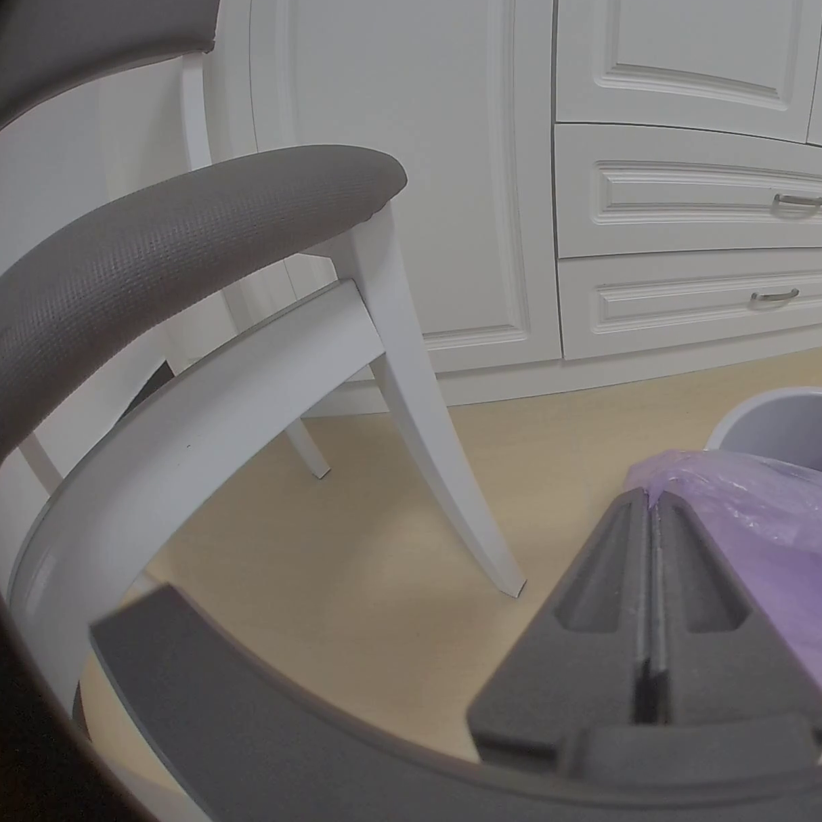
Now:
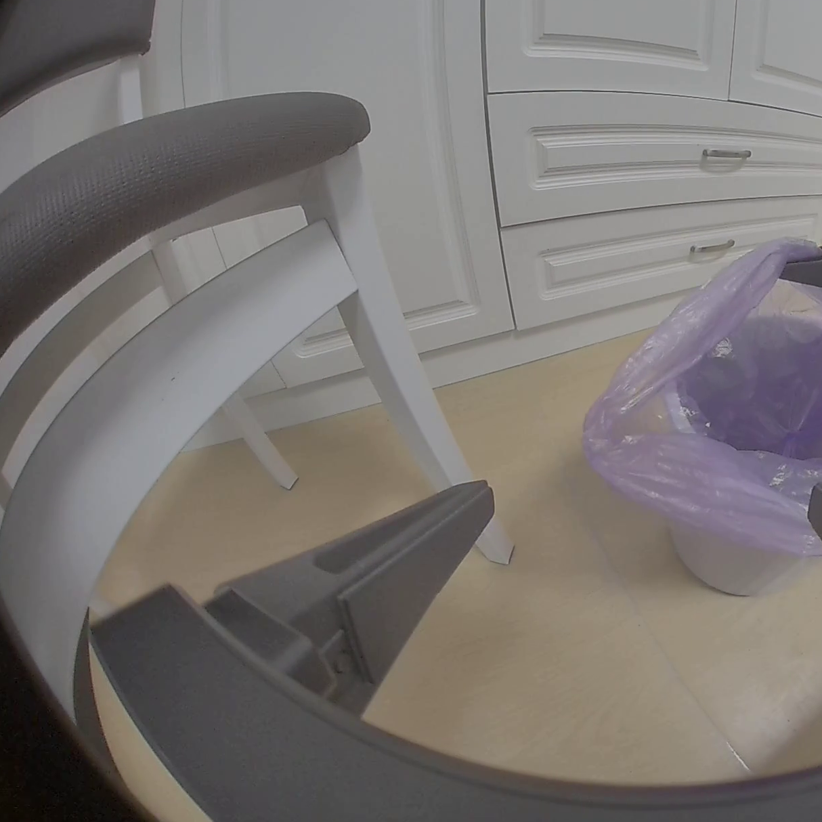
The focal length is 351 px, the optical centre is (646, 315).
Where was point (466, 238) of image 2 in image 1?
[523, 266]
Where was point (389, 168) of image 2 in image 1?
[451, 190]
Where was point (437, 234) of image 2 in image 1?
[493, 259]
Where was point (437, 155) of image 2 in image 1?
[500, 181]
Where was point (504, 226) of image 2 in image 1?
[561, 257]
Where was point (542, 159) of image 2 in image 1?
[606, 193]
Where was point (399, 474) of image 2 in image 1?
[427, 485]
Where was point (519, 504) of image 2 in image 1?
[539, 539]
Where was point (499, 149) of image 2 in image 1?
[563, 180]
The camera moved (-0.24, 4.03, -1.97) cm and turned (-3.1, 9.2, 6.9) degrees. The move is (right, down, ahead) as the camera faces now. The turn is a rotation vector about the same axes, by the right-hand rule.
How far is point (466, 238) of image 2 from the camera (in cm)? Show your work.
Match in image 1: (523, 266)
Lens distortion: too large to triangulate
Estimated depth ≈ 45.8 cm
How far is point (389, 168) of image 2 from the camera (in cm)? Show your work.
Match in image 1: (451, 190)
Lens distortion: too large to triangulate
Estimated depth ≈ 36.0 cm
